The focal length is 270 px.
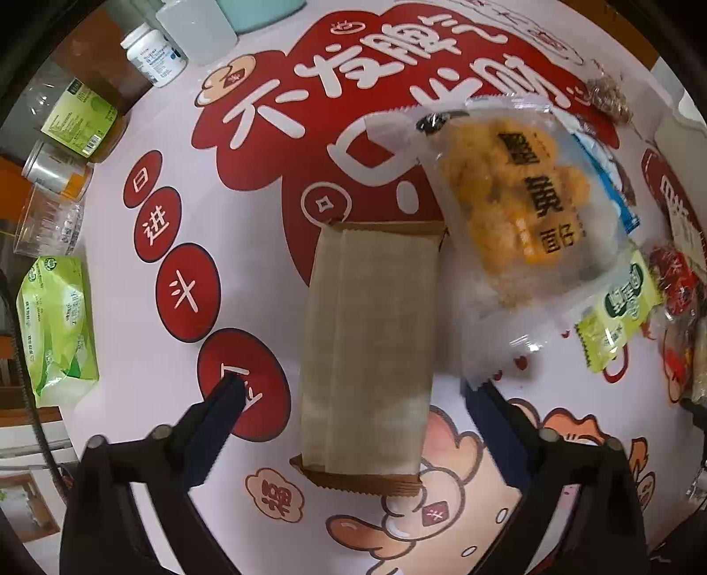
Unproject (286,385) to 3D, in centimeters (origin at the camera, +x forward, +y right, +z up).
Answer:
(12.9, -3.3, -4.3)

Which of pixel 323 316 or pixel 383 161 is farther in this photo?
pixel 383 161

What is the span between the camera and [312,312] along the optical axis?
4.60 inches

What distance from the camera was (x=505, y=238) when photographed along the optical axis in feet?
0.277

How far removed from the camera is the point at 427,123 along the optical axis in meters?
0.093

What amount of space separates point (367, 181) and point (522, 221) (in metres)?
0.083

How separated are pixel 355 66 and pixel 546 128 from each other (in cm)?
14.6

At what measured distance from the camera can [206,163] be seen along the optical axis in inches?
6.18

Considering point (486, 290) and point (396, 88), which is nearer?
point (486, 290)

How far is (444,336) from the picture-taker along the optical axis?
121 mm

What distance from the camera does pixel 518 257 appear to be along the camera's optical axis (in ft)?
0.276

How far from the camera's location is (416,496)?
0.111m

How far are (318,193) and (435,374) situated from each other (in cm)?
11.0

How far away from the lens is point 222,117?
163 mm

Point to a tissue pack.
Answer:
[57,327]

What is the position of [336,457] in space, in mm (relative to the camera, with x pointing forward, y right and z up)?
(107, -6, -71)

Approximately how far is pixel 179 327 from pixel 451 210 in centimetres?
16.0

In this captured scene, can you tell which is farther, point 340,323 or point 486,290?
point 340,323
